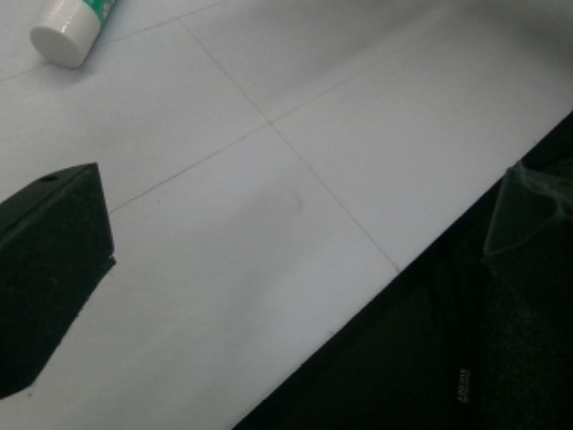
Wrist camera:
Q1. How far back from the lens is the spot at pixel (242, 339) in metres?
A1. The spot at pixel (242, 339) sits about 0.169 m away.

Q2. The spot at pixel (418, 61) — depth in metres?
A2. 0.275 m from the camera.

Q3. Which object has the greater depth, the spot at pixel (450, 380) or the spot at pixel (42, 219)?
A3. the spot at pixel (450, 380)

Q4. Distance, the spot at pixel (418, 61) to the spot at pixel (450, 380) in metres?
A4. Around 0.206 m, point to point.

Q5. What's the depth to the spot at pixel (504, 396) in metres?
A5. 0.193 m, roughly.

